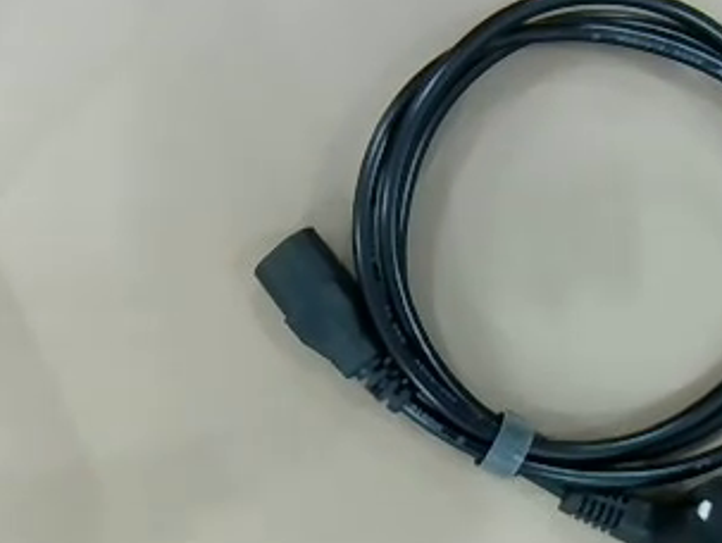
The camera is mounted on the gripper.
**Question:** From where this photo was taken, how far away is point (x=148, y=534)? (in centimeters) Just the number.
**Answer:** 27.7

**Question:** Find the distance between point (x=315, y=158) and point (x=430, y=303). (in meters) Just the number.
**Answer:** 0.058

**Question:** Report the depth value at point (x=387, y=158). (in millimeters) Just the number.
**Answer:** 254

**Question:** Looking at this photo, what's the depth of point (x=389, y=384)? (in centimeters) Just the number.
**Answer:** 25.3

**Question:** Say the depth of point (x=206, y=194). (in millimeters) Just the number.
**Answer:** 275

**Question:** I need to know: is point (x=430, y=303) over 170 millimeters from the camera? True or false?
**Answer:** True

